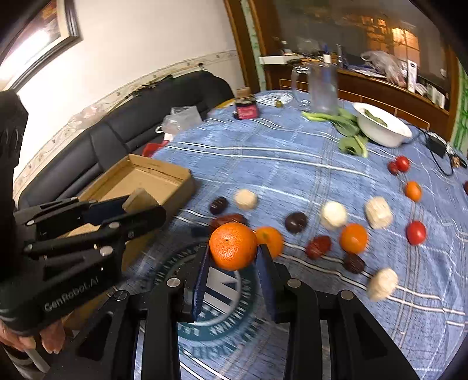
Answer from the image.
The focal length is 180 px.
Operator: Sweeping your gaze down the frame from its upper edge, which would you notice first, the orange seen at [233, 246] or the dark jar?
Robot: the dark jar
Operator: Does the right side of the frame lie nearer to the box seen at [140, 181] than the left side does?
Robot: no
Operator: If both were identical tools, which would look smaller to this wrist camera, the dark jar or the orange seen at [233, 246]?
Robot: the dark jar
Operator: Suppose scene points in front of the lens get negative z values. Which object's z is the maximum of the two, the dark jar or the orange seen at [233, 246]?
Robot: the orange
